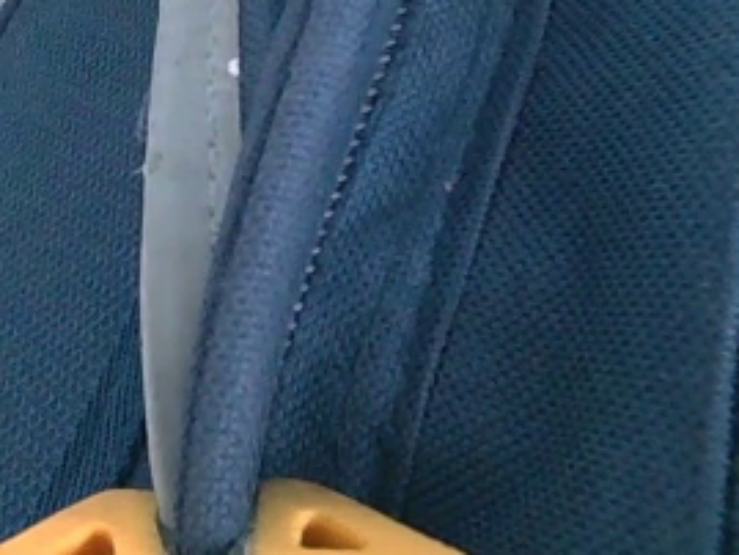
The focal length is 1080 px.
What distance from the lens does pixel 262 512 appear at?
86 millimetres

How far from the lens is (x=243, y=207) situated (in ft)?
0.281

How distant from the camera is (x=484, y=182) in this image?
0.103 metres

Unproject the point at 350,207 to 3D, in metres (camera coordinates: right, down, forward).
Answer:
(-0.002, -0.006, 0.094)

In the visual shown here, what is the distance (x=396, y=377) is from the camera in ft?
0.326

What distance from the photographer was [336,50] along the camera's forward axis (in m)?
0.088

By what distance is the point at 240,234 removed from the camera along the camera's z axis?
8.5cm

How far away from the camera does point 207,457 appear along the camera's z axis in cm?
8.0

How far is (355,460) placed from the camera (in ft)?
0.321

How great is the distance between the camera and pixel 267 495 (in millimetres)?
90
